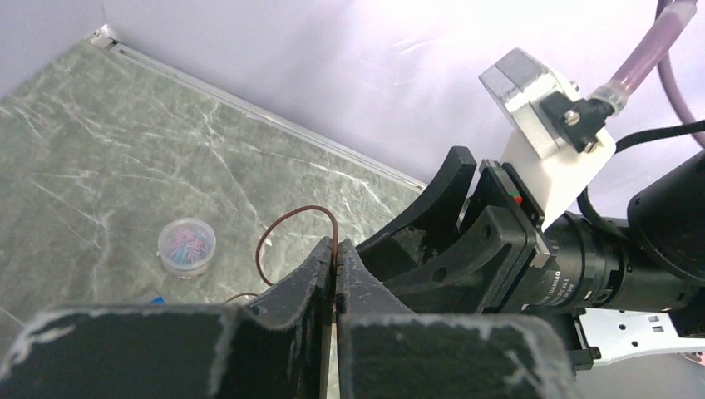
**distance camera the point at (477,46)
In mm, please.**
About 473 mm from the camera.

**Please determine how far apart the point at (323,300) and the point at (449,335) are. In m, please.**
About 0.062 m, straight-line.

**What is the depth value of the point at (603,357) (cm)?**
The point at (603,357) sits about 37.4 cm away.

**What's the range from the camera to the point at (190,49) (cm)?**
Approximately 58.3 cm.

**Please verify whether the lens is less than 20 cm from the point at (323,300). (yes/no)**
Yes.

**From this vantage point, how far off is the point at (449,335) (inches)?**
The point at (449,335) sits about 1.3 in away.

